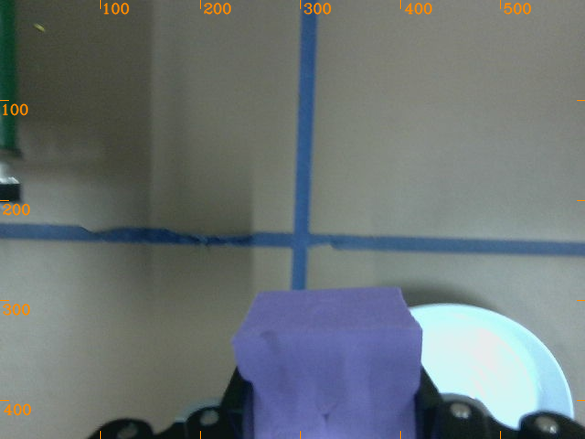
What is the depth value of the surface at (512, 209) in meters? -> roughly 0.275m
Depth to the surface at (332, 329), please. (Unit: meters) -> roughly 0.125m
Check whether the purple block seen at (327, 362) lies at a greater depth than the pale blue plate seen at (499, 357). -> nope
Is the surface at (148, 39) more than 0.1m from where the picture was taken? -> yep
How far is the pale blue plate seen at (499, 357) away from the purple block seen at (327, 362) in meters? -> roughly 0.207m
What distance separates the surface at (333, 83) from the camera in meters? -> roughly 0.258m
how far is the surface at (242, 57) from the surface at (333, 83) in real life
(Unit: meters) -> roughly 0.057m
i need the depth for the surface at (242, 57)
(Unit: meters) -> roughly 0.253m
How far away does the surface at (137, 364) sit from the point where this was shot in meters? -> roughly 0.276m
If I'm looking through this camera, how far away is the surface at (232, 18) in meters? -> roughly 0.250m
